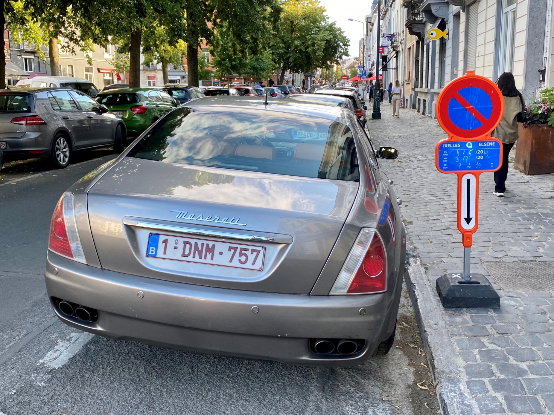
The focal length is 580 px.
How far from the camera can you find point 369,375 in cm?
354

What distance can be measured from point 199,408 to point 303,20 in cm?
6600

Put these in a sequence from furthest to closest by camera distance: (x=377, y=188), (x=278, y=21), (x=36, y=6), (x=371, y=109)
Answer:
(x=371, y=109), (x=278, y=21), (x=36, y=6), (x=377, y=188)

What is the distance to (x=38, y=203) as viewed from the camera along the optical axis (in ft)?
26.6

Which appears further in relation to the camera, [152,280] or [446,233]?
[446,233]

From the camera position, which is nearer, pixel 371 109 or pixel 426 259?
pixel 426 259

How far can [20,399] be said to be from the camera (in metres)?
3.08

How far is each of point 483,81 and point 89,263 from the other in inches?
114

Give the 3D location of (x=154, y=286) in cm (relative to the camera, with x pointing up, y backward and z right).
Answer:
(-39, -282, -60)

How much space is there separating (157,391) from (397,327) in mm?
1892

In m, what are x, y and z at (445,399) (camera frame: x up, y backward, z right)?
(-1.02, -3.08, 0.90)

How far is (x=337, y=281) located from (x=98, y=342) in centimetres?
184

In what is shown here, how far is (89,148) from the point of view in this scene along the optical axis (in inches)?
500

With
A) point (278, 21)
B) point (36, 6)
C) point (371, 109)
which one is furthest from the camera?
point (371, 109)

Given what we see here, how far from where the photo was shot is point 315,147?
3698 millimetres

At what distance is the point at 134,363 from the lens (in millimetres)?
3507

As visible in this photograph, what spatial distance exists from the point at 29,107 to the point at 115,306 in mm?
9394

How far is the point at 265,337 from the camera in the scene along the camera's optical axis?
2775 mm

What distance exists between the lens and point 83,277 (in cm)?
295

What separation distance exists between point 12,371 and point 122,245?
1.20m

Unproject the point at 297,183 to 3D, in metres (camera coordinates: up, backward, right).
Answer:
(0.13, -3.23, 0.11)

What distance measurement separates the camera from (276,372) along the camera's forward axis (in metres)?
3.50

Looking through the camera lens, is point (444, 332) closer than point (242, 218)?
No
